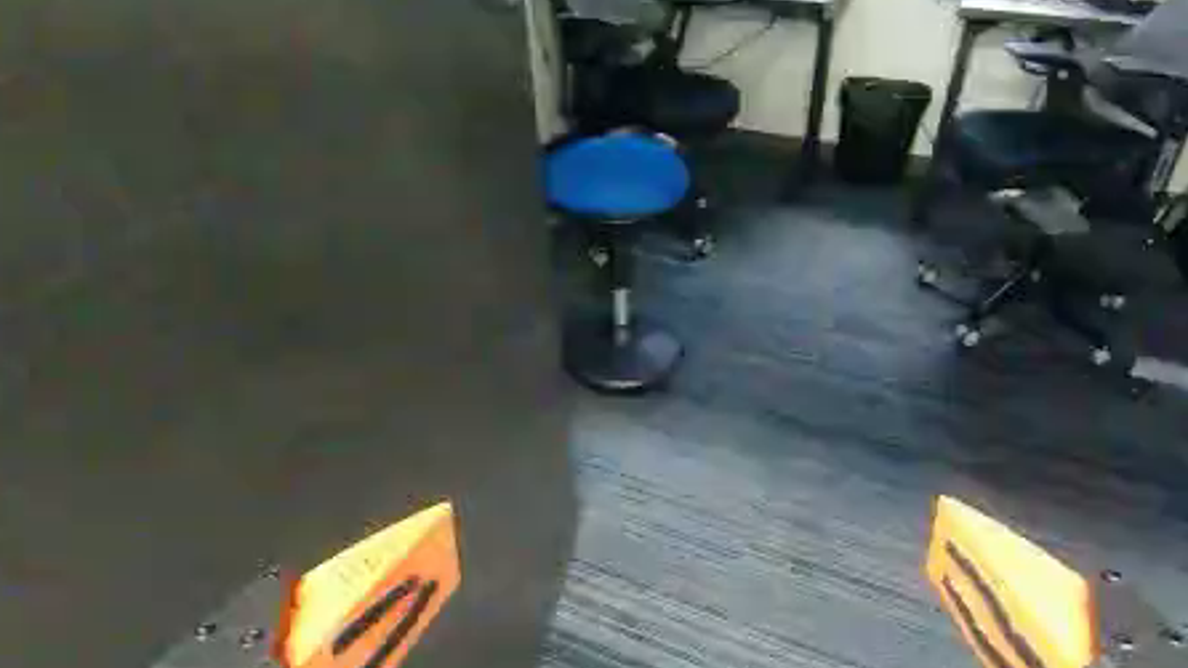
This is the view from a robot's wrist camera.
Depth comparison of the bin at pixel <880, 107> and the blue stool at pixel <613, 184>: the farther is the bin.
Edge to edge, the bin at pixel <880, 107> spans 31 cm.
